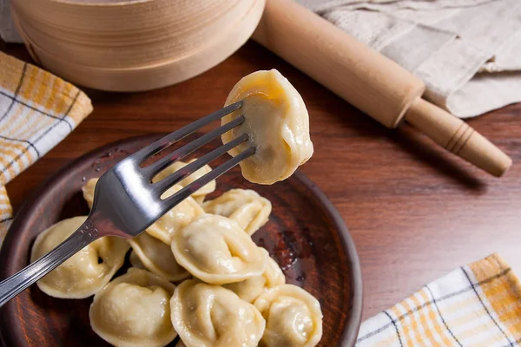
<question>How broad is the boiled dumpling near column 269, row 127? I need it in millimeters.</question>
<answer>about 35 millimeters</answer>
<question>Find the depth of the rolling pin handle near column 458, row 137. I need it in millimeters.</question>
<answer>about 480 millimeters</answer>
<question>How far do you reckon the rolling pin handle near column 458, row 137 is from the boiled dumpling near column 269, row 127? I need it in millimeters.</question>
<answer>about 162 millimeters</answer>
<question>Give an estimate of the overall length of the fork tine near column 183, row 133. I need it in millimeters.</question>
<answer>about 49 millimeters</answer>
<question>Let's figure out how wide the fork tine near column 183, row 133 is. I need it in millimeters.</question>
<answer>about 4 millimeters</answer>
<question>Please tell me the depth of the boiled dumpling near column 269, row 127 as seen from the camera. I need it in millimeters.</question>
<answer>about 356 millimeters</answer>
